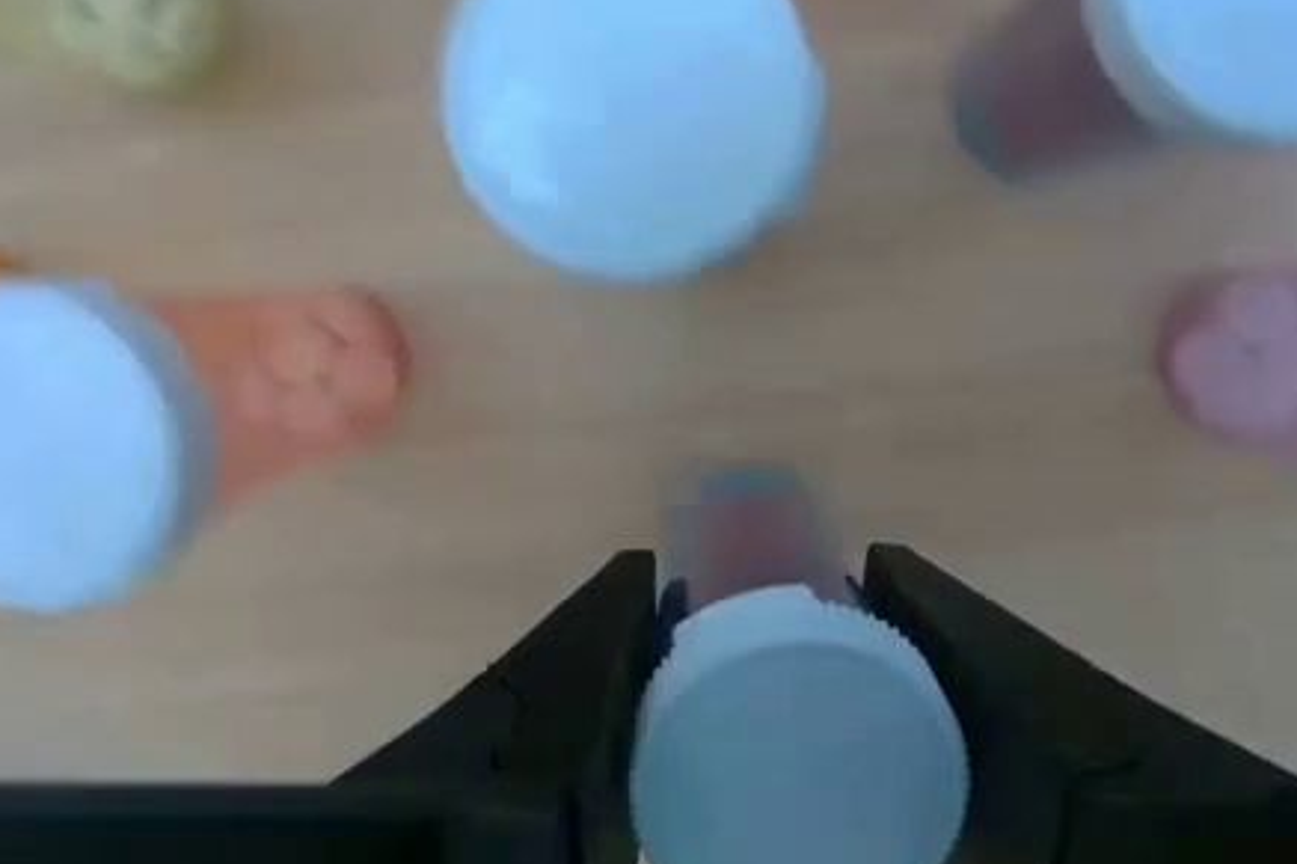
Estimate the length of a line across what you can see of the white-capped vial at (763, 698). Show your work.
Physical span ≈ 2.3 cm
Opposite edges: (655, 678), (961, 736)
Span in the image = sqrt((961 - 655)^2 + (736 - 678)^2) = 311 px
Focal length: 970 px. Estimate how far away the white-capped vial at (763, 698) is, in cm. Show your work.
Distance = focal length * physical span / span in the image = 970 * 2.3 / 311 = 7.2 cm
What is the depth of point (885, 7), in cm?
12.2
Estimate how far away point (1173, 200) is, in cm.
12.3
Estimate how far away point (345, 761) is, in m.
0.139
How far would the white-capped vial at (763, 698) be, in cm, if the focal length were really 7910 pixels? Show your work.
Distance = focal length * physical span / span in the image = 7910 * 2.3 / 311 = 58.5 cm
